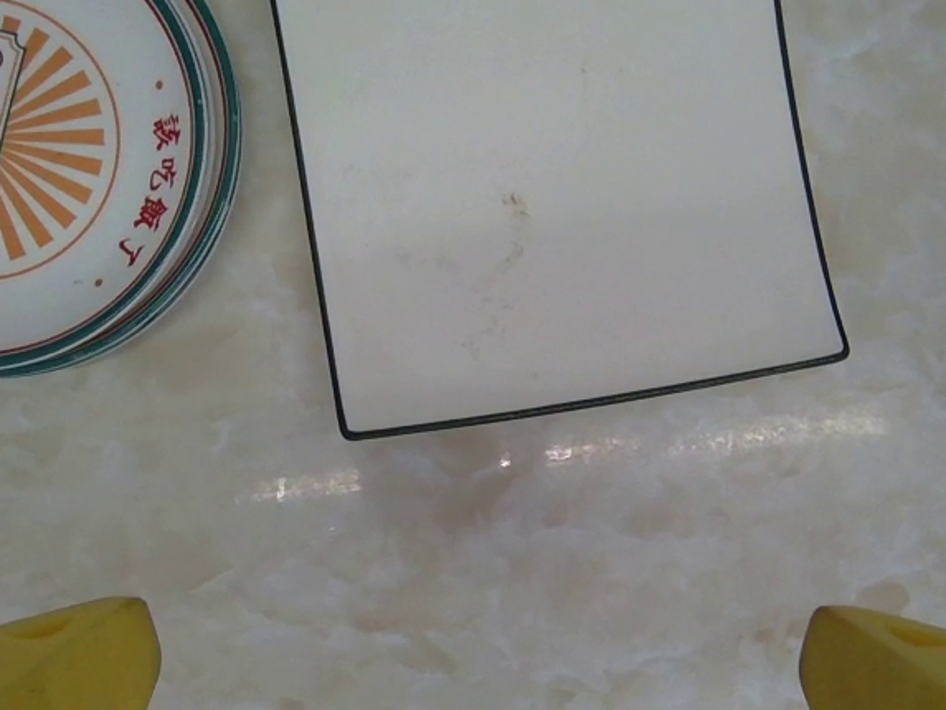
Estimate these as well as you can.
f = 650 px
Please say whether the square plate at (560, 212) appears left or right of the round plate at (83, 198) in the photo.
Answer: right
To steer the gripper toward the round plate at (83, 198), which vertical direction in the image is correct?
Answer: up
